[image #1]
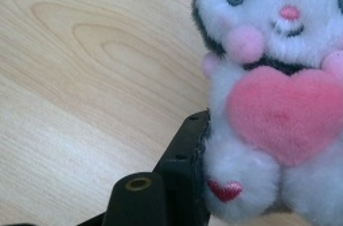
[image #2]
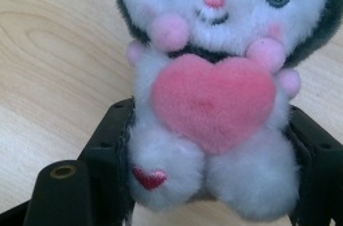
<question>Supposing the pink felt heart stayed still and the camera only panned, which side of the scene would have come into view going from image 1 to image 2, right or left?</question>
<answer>Right.</answer>
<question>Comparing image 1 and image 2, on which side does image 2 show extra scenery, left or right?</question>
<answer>Right.</answer>
